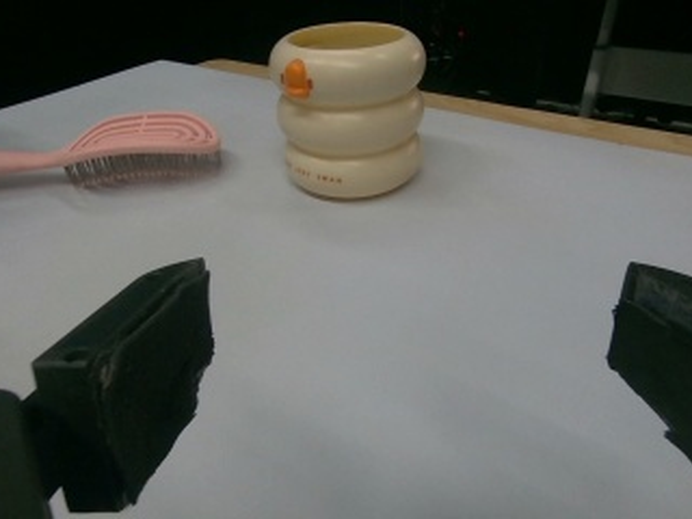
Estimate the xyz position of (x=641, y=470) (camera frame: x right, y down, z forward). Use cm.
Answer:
(10.7, 7.6, 16.5)

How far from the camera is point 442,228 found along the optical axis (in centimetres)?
29.5

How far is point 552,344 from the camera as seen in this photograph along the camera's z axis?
0.702 feet

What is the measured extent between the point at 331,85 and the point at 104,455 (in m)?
0.250

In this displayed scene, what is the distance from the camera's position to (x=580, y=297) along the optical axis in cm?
23.7

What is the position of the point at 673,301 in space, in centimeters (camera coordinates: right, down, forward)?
(5.1, 0.7, 7.1)

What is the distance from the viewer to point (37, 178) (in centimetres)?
38.8

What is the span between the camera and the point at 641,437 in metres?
0.175

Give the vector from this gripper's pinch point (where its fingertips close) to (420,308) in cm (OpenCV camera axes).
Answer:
(2.5, 1.8, 12.8)

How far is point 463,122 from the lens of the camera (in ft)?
1.428

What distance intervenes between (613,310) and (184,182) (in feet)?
0.994

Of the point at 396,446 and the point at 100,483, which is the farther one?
the point at 396,446

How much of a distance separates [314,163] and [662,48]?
159.8cm

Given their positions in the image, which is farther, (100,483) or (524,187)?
(524,187)

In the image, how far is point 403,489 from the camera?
16.7 cm

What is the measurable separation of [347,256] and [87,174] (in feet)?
0.737

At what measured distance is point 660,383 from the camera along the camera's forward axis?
75 millimetres

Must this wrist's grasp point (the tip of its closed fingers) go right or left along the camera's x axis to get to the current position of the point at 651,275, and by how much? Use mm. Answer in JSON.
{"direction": "right", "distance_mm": 38}

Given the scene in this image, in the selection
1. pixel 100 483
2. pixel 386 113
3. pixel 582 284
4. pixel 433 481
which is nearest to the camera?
pixel 100 483

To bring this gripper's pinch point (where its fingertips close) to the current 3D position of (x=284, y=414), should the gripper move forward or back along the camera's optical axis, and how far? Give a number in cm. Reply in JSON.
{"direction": "forward", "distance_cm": 8.3}

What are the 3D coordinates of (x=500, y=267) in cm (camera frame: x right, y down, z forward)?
(8.7, 0.4, 26.0)

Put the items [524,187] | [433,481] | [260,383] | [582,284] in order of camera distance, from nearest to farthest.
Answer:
[433,481]
[260,383]
[582,284]
[524,187]

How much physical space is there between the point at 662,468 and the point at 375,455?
0.343ft

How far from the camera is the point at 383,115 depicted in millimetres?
294

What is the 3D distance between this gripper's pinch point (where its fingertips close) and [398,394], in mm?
101

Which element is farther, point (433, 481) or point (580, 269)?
point (580, 269)

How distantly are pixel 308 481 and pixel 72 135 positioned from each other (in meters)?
0.430
